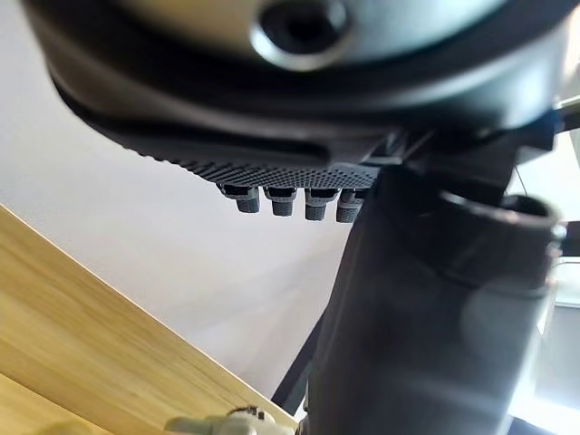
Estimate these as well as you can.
What is the depth value of the spot at pixel [536, 136]? Approximately 4.8 cm.
What's the range from the camera to the spot at pixel [372, 204]? Estimated at 5.9 cm.
What's the camera depth reading for the spot at pixel [393, 55]? Roughly 4.2 cm.
Can you tell me whether the spot at pixel [517, 106] or the spot at pixel [7, 268] is closer to the camera? the spot at pixel [517, 106]
depth of the spot at pixel [347, 394] 5.9 cm or so.
Work out how far the spot at pixel [382, 359] is from the camera's viewpoint. 5.5 cm from the camera.
What is the distance between the spot at pixel [517, 106] and the spot at pixel [536, 136], measured point to point? Roughly 0.8 cm in a straight line.
